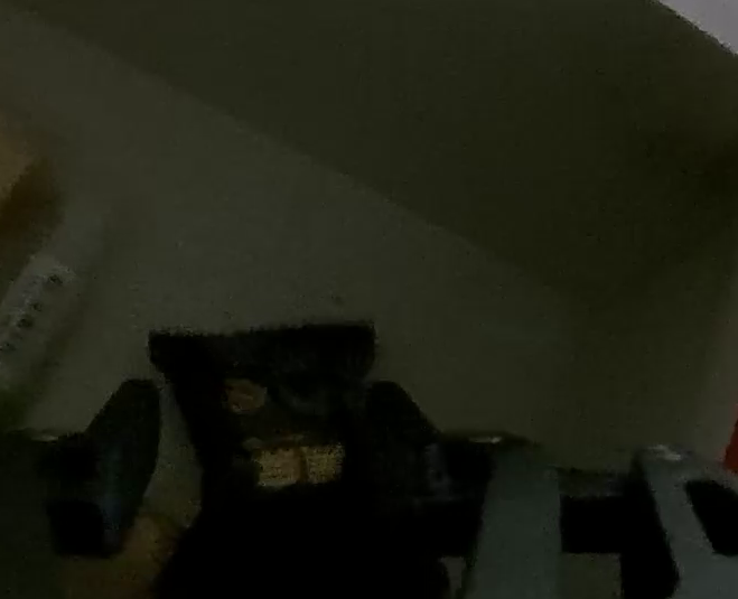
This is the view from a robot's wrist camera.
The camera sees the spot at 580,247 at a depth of 0.210 m.
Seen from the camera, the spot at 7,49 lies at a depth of 0.228 m.
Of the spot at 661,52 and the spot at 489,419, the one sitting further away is the spot at 489,419.
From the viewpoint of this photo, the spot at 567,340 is 0.227 m away.
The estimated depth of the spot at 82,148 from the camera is 0.223 m.
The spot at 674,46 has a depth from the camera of 0.144 m.
